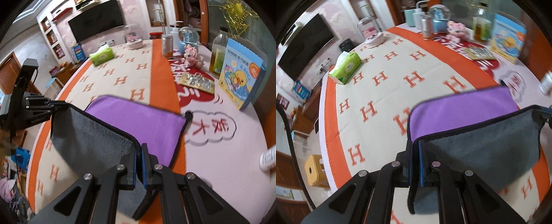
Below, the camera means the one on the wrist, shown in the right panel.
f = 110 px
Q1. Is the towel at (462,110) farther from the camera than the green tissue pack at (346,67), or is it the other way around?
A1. The green tissue pack

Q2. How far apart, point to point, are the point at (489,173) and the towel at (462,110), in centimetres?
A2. 13.6 centimetres

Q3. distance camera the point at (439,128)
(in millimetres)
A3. 200 millimetres

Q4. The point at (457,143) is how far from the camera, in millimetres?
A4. 119 millimetres

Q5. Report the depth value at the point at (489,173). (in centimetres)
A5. 11.1 centimetres

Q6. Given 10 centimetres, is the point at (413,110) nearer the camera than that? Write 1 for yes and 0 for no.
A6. 0

